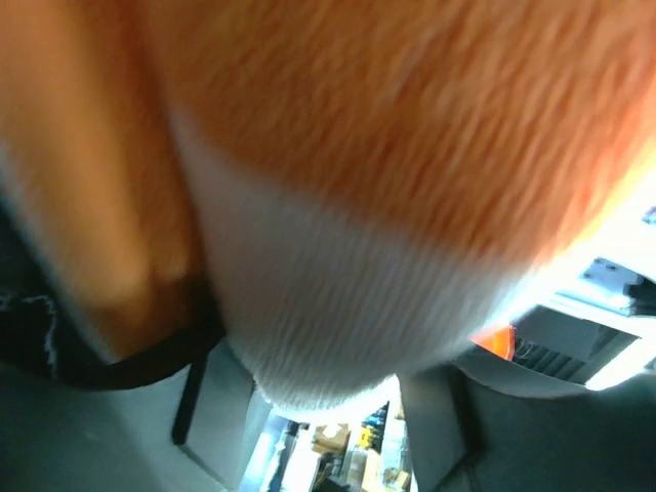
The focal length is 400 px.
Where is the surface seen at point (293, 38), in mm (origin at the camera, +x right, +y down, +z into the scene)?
(-5, -29, 55)

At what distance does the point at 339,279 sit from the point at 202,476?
5.3 cm

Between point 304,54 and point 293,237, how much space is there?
1.19 inches

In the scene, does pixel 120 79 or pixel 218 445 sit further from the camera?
pixel 218 445

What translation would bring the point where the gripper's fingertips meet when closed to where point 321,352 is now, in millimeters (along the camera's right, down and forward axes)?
(0, 3, -63)

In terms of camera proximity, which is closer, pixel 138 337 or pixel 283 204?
pixel 283 204

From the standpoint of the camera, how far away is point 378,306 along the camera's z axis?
0.075 metres

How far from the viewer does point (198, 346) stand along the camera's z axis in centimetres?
8.9

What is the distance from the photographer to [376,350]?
0.082 m

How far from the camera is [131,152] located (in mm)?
70

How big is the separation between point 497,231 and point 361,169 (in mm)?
25

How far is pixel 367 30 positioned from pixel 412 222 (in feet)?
0.097

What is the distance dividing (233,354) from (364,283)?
49 mm

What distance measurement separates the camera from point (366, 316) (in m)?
0.077

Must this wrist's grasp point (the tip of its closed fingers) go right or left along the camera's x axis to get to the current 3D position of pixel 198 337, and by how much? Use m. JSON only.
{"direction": "left", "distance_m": 0.029}

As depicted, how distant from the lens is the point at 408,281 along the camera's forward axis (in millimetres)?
71

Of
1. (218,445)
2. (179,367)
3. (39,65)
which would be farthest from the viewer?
(218,445)

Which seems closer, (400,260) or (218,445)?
(400,260)

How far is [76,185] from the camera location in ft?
0.215

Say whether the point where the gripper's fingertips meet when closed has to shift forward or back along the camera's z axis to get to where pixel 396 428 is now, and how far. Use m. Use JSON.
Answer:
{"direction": "forward", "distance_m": 2.528}

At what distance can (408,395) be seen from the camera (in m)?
0.115

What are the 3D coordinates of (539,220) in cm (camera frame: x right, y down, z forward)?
(3.4, -0.5, 6.5)

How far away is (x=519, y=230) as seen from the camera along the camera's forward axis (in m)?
0.066

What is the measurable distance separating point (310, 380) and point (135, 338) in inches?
1.61

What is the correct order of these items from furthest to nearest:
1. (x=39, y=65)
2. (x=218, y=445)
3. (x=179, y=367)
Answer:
(x=218, y=445)
(x=179, y=367)
(x=39, y=65)

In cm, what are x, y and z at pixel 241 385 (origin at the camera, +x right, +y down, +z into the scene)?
(-2.6, 4.0, 11.7)

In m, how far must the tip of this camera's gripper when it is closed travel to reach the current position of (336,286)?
0.075
